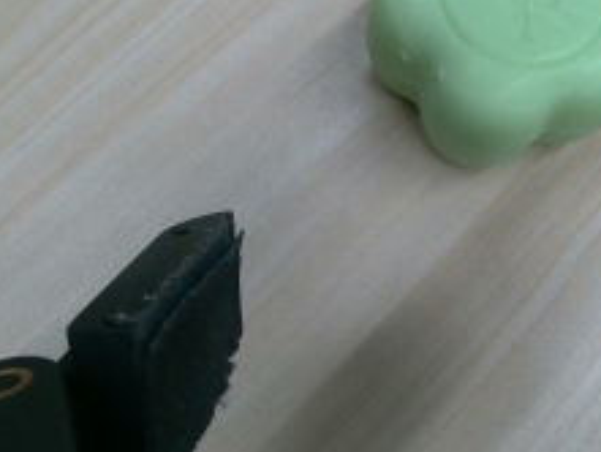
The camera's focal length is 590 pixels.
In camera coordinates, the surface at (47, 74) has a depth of 167 mm.
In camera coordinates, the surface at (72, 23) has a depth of 171 mm.
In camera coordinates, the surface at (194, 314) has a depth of 80 mm.
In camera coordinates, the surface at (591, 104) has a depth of 122 mm.
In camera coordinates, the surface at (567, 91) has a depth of 120 mm.
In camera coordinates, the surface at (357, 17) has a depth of 164 mm.
